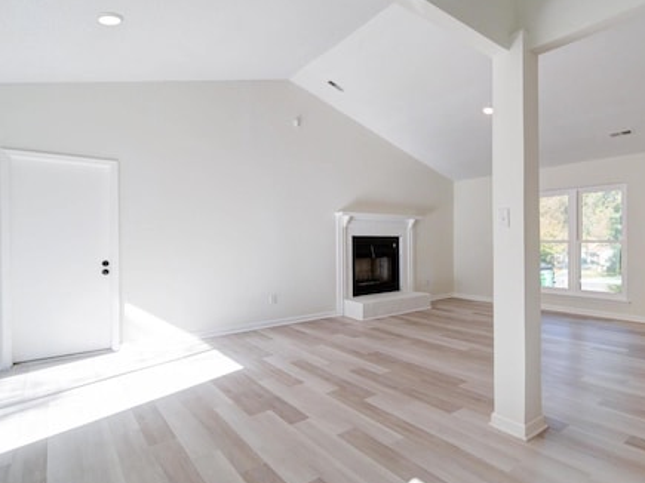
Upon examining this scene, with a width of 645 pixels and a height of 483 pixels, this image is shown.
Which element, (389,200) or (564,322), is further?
(389,200)

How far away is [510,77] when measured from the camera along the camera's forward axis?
2.15m

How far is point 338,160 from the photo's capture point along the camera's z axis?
5908 mm

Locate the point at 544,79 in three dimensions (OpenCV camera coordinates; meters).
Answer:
(2.33, -1.70, 3.63)

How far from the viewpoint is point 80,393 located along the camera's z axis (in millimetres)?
3342

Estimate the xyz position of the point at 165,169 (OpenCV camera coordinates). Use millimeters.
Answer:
(-1742, -825, 4680)

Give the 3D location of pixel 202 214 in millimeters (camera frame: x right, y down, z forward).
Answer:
(-1402, -333, 4890)

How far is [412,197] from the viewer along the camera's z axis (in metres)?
6.79

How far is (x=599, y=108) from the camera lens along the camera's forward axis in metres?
3.88

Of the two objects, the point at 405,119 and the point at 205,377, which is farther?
the point at 405,119

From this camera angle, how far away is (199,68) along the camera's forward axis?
14.2ft

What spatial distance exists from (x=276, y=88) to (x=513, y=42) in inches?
148

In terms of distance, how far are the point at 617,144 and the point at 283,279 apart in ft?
16.2

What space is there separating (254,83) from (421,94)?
2.20 m

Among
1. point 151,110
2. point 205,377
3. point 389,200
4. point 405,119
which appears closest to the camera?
point 205,377

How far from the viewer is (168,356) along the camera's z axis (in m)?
4.26

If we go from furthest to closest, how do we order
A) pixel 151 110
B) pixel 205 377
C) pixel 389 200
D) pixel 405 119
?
pixel 389 200, pixel 405 119, pixel 151 110, pixel 205 377

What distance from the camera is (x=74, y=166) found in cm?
434

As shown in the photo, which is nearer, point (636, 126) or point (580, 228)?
point (636, 126)

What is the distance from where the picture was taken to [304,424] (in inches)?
99.1

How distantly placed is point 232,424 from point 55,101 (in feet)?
11.8

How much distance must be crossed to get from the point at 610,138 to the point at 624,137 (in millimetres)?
165

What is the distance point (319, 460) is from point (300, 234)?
12.2 feet
